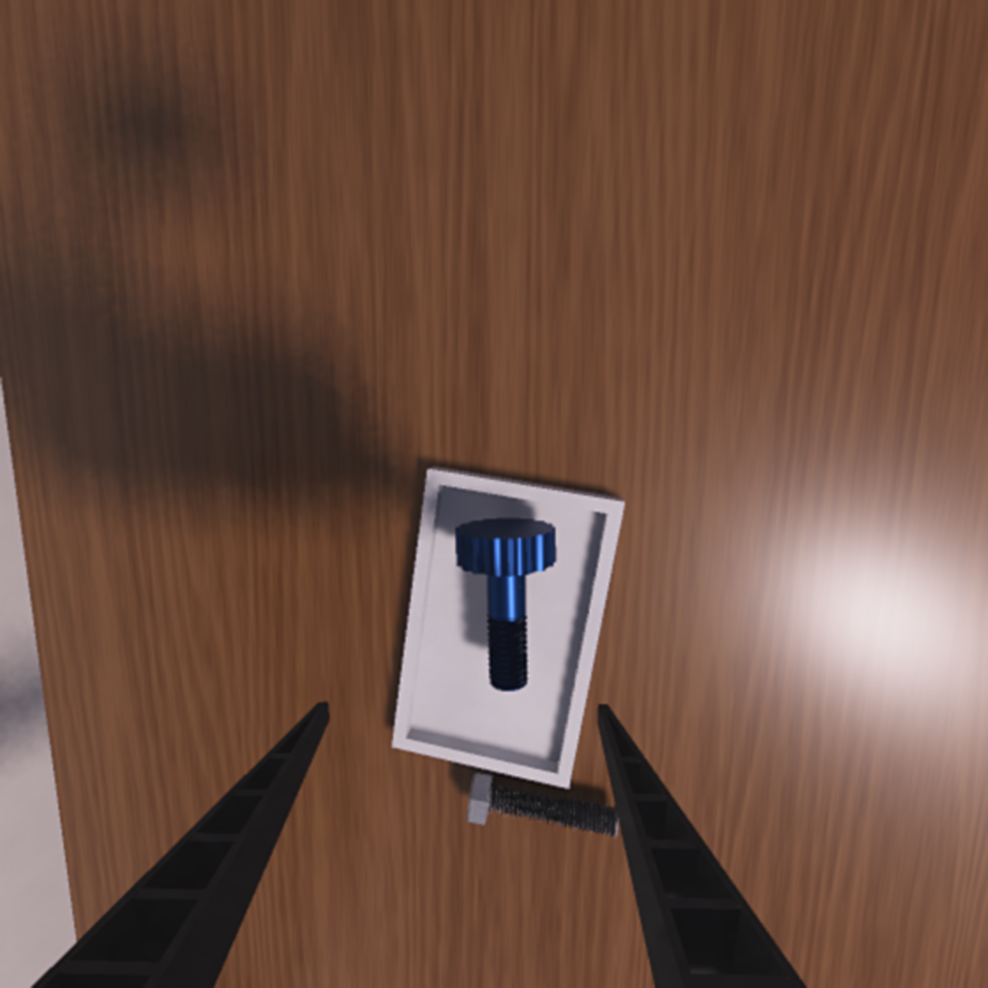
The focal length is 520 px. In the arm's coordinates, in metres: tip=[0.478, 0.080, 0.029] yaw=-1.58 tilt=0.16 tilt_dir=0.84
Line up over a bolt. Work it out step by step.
Bolt: pixel (507, 595)
Where the gripper would land: (496, 617)
Error right in the image ~ 0.005 m
Error up in the image ~ 0.010 m
Image right, in the arm's axes = (cos(yaw), sin(yaw)) = (cos(-1.58), sin(-1.58)) = (-0.009, -1.000)
Image up, in the arm's axes = (-sin(yaw), cos(yaw)) = (1.000, -0.009)
Move = error right * image right + error up * image up = 0.005 * (-0.009, -1.000) + 0.010 * (1.000, -0.009) = (0.010, -0.005) m
Target = tip + move = (0.478, 0.080) + (0.010, -0.005) = (0.488, 0.075) m
Length of the move = sqrt(0.010**2 + (-0.005)**2) = 0.011 m
Already lined up (within 0.02 m)? 0.011 < 0.02, so yes
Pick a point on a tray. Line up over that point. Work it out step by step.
Tray: pixel (456, 630)
Where the gripper would land: (496, 617)
Error right in the image ~ -0.021 m
Error up in the image ~ -0.017 m
Image right, in the arm's axes = (cos(yaw), sin(yaw)) = (cos(-1.58), sin(-1.58)) = (-0.009, -1.000)
Image up, in the arm's axes = (-sin(yaw), cos(yaw)) = (1.000, -0.009)
Move = error right * image right + error up * image up = -0.021 * (-0.009, -1.000) + (-0.017) * (1.000, -0.009) = (-0.017, 0.021) m
Target = tip + move = (0.478, 0.080) + (-0.017, 0.021) = (0.461, 0.101) m
Length of the move = sqrt((-0.017)**2 + 0.021**2) = 0.027 m
Already lined up (within 0.02 m)? 0.027 >= 0.02, so no
